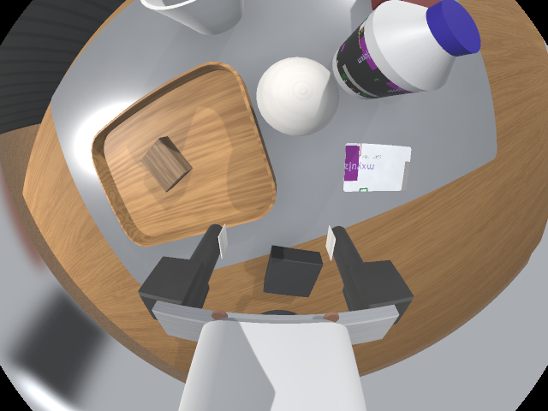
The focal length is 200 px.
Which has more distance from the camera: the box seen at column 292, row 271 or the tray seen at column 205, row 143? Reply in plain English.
The box is deeper.
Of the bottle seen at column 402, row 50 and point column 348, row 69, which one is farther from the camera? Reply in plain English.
Point column 348, row 69 is further away.
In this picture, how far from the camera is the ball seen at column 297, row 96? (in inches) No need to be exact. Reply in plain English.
The camera is 4 inches from the ball seen at column 297, row 96.
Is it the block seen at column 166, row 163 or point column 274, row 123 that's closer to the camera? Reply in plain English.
Point column 274, row 123, I think.
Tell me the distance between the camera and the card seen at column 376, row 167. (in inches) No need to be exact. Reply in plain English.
Roughly 8 inches.
